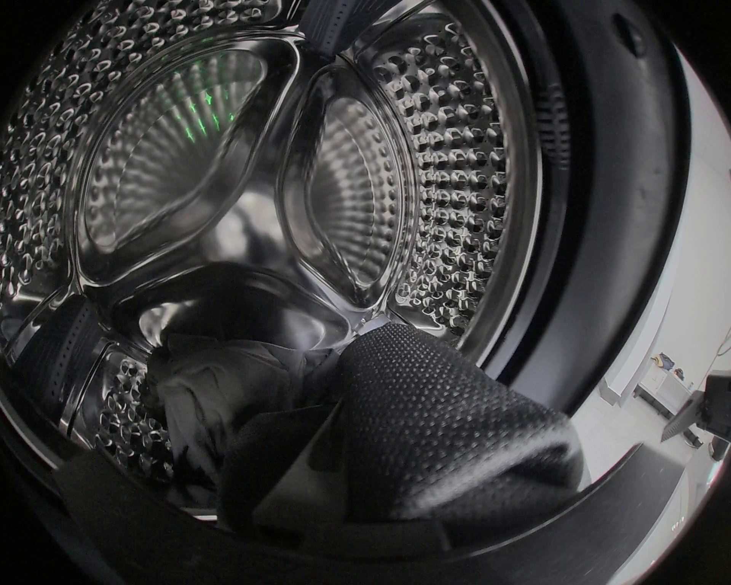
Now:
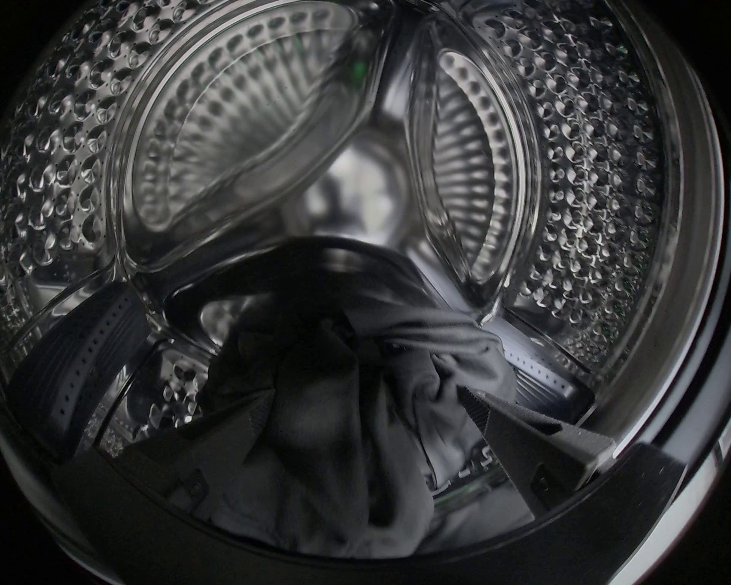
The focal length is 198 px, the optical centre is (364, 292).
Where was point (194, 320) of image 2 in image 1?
[134, 326]
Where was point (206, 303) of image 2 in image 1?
[143, 310]
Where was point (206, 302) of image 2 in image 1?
[143, 310]
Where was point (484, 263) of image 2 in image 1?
[367, 271]
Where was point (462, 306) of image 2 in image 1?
[350, 308]
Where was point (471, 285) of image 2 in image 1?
[354, 292]
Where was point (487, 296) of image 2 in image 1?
[370, 299]
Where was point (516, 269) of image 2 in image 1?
[396, 274]
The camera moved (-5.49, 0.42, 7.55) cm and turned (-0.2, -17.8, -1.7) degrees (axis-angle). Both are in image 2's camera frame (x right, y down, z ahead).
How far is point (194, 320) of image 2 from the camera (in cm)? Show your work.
Same point in image 1: (134, 326)
Lens distortion: too large to triangulate
Estimated depth ~ 17.7 cm
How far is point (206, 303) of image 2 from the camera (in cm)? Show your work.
Same point in image 1: (143, 310)
Lens distortion: too large to triangulate
Estimated depth ~ 17.1 cm
